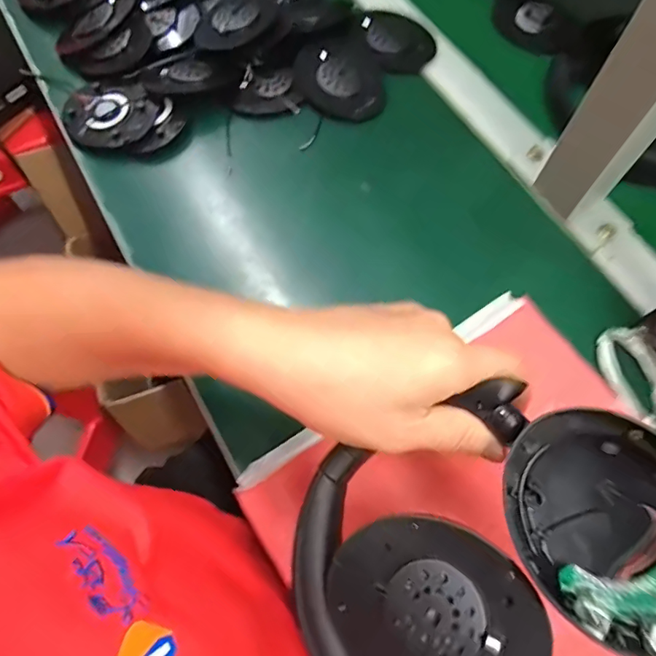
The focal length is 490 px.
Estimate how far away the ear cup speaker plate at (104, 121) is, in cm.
40.5
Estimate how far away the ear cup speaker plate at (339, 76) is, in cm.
41.8
